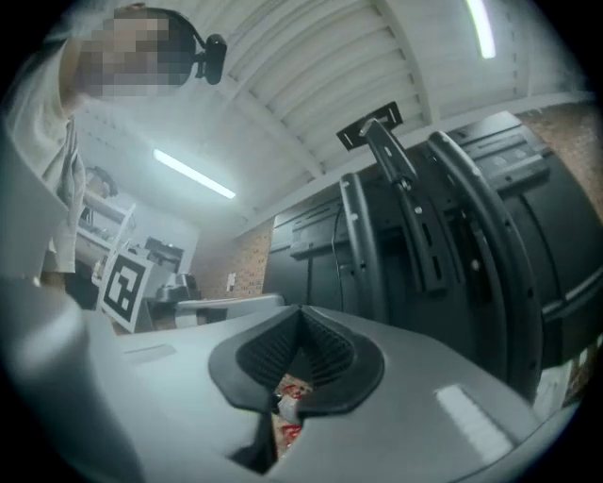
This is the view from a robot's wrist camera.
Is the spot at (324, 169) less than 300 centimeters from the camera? Yes.
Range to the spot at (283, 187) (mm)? Approx. 2059 millimeters.
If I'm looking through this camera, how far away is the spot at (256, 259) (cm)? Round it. Approx. 191 centimeters.
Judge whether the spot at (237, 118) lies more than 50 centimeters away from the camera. Yes.
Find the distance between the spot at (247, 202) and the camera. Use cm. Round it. Approx. 238 centimeters.
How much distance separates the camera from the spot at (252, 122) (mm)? Approx. 1228 millimeters.
